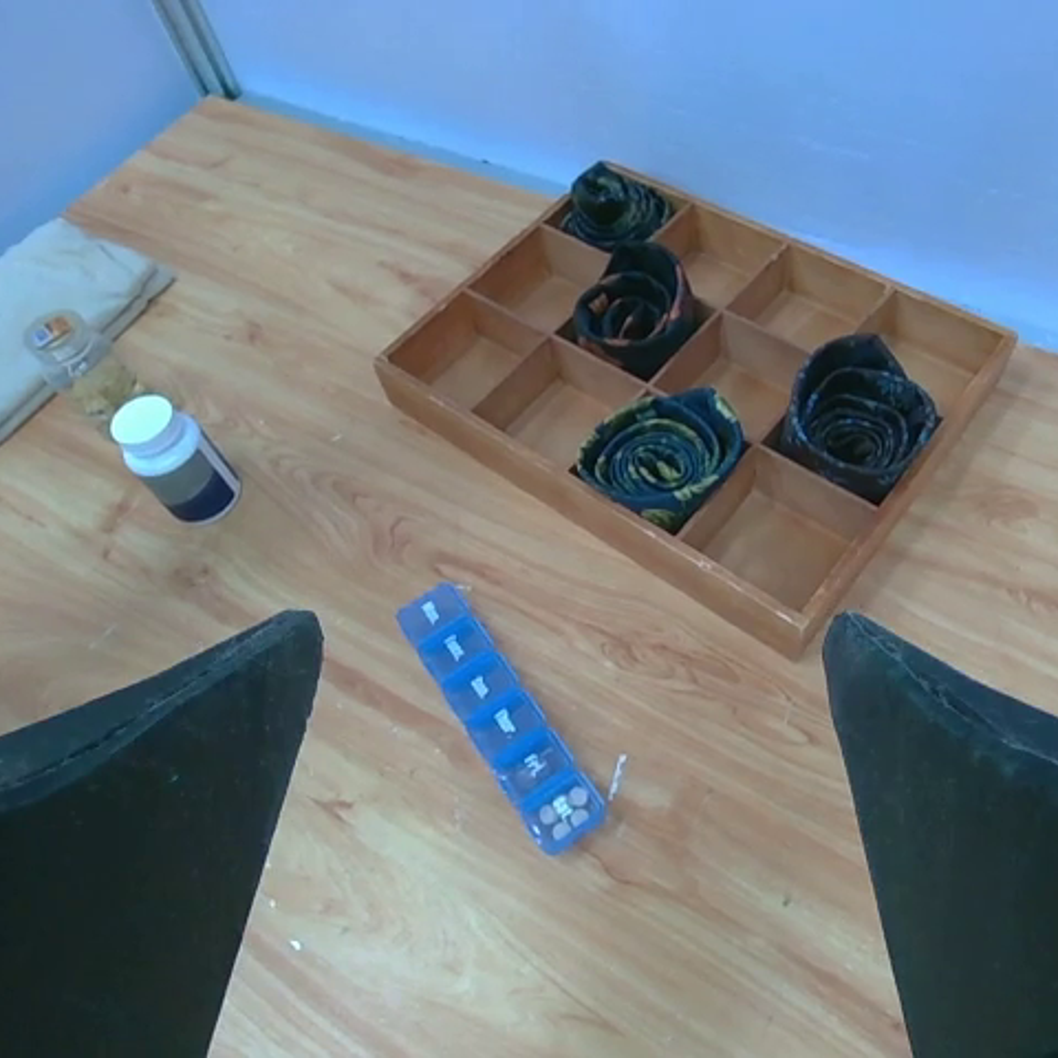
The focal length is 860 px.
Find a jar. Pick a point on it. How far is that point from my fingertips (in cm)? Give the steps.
Where the fingertips would meet: pixel (569, 636), depth ≈ 14.9 cm
Jar: pixel (80, 364), depth ≈ 58.0 cm
Forward = object depth - fingertip depth = 58.0 - 14.9 = 43.1 cm
Right of the fingertips ≈ -35.3 cm
Down from the fingertips ≈ -12.8 cm
Total distance = √(forward² + right² + down²) = √(43.1² + (-35.3)² + (-12.8)²) = 57.2 cm
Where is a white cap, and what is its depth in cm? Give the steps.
Pixel: (144, 428)
Edges: (119, 444), (172, 408)
Apparent size = √((172 - 119)² + (444 - 408)²) = 64 px
Actual size ≈ 3.8 cm
Depth = focal length × actual size / apparent size = 860 × 3.8 / 64 = 51.1 cm
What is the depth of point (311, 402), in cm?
64.2
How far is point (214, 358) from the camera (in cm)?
67.6
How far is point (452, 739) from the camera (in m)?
0.492
